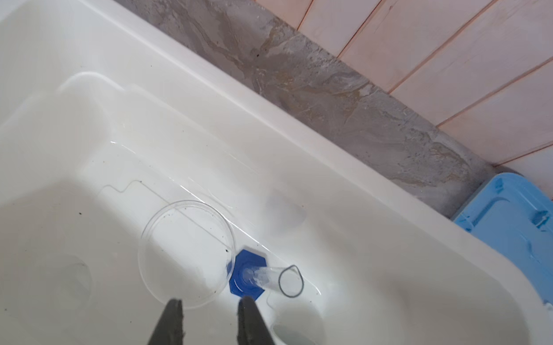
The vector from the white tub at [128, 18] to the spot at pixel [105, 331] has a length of 24.9cm.
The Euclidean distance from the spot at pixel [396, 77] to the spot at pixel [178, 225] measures 31.0cm.
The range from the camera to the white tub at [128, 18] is 15.2cm.
